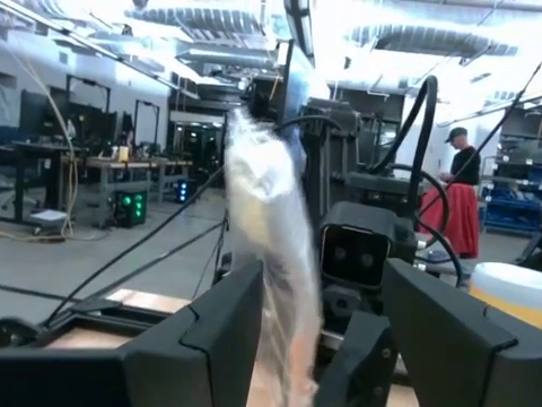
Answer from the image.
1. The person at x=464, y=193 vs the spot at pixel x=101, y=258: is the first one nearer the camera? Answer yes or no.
Yes
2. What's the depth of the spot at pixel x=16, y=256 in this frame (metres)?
3.37 m
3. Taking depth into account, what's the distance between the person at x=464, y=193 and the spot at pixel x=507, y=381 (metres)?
3.28 m
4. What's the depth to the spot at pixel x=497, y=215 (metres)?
5.44 m
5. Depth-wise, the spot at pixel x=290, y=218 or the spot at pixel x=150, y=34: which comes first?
The spot at pixel x=290, y=218
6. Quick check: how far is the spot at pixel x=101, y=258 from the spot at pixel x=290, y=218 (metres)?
3.83 m
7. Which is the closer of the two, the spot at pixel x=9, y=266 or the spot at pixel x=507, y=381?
The spot at pixel x=507, y=381
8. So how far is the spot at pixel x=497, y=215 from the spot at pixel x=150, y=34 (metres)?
5.81 m
